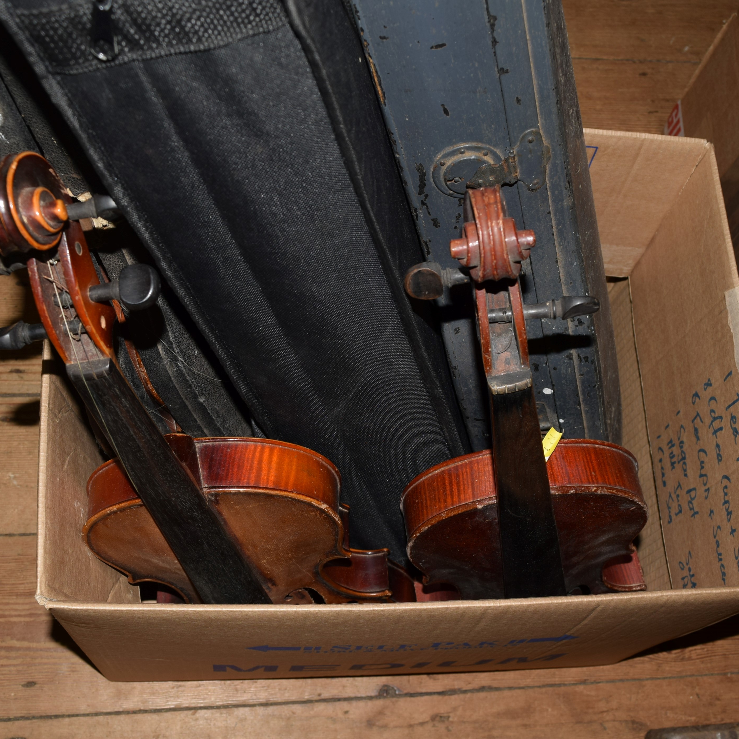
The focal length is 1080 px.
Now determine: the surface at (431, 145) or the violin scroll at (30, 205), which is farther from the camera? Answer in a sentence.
My answer is the surface at (431, 145).

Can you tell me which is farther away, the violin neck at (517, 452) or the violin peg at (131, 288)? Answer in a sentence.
The farther one is the violin neck.

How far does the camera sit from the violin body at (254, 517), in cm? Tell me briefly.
About 68.9cm.

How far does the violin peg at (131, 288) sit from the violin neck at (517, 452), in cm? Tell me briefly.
About 24.3cm, straight-line.

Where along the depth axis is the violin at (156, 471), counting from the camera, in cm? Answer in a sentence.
I'd estimate 62.7cm.

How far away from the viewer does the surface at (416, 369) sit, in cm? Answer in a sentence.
The depth is 71.1cm.

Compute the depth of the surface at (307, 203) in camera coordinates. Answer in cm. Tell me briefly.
61.4cm or so.

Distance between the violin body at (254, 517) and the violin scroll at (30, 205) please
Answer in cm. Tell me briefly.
26.0cm or so.

